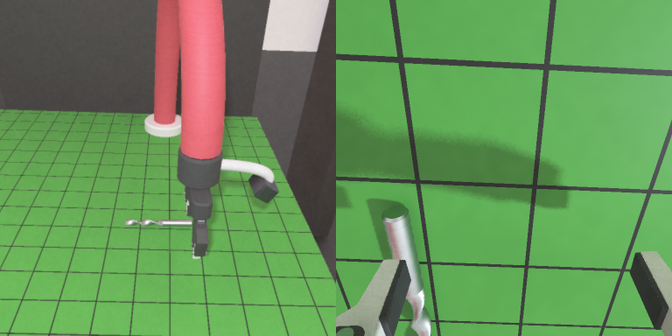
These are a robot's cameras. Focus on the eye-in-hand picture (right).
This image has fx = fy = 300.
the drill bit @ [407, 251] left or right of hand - left
